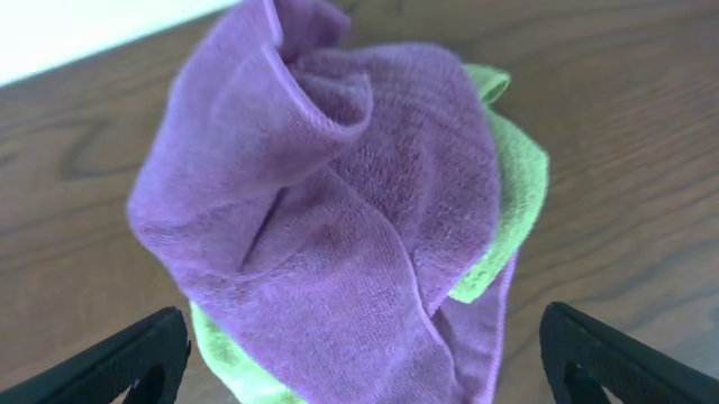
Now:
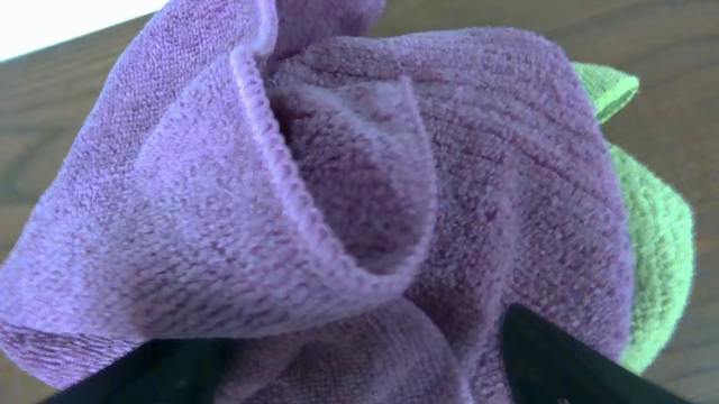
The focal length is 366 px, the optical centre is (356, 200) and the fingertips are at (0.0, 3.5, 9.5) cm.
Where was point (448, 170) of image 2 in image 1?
[391, 132]
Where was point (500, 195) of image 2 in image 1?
[420, 145]
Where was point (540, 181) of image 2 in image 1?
[444, 137]
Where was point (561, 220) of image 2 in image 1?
[457, 160]
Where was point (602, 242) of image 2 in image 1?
[480, 171]
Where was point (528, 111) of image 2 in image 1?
[437, 97]
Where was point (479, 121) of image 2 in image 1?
[408, 103]
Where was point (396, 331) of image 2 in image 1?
[363, 220]
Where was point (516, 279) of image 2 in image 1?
[435, 197]
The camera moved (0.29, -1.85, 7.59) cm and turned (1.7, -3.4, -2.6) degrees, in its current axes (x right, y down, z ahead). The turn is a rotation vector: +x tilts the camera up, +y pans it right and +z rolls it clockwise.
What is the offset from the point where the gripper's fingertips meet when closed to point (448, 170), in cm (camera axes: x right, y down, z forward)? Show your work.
Same point in image 1: (391, 132)
Lens distortion: small
Without the rotation = (391, 132) rotated by (-1.7, 3.4, 2.6) degrees = (416, 145)
Disparity in x = 416 − 448 = -32 px
Pixels from centre = 416 − 356 = 60 px
Depth = (focal length × move right − pixels from centre × move ahead) ÷ disparity = (366 × 0.29 − 60 × 7.59) ÷ (-32) = (106.14 − 455.4) ÷ (-32) = -349.26 ÷ (-32) = 10.9 cm
Right of the camera = (x − centre x) × depth ÷ focal length = (448 − 356) × 10.9 ÷ 366 = 2.7 cm
Down from the camera = (y − centre y) × depth ÷ focal length = (170 − 200) × 10.9 ÷ 366 = -0.9 cm
From the fingertips = (right, down, depth) − fingertips = (2.7, -0.9, 10.9) − (0.0, 3.5, 9.5) = (2.7, -4.4, 1.4) cm
Between the fingers? no
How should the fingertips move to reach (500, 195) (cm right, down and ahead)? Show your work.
Same point in image 1: (420, 145)
Lens distortion: small
Without the rotation = (420, 145) rotated by (-1.7, 3.4, 2.6) degrees = (445, 159)
Disparity in x = 445 − 500 = -55 px
Pixels from centre = 445 − 356 = 89 px
Depth = (focal length × move right − pixels from centre × move ahead) ÷ disparity = (366 × 0.29 − 89 × 7.59) ÷ (-55) = (106.14 − 675.51) ÷ (-55) = -569.37 ÷ (-55) = 10.4 cm
Right of the camera = (x − centre x) × depth ÷ focal length = (500 − 356) × 10.4 ÷ 366 = 4.1 cm
Down from the camera = (y − centre y) × depth ÷ focal length = (195 − 200) × 10.4 ÷ 366 = -0.1 cm
From the fingertips = (right, down, depth) − fingertips = (4.1, -0.1, 10.4) − (0.0, 3.5, 9.5) = (4.1, -3.6, 0.9) cm
Between the fingers? no
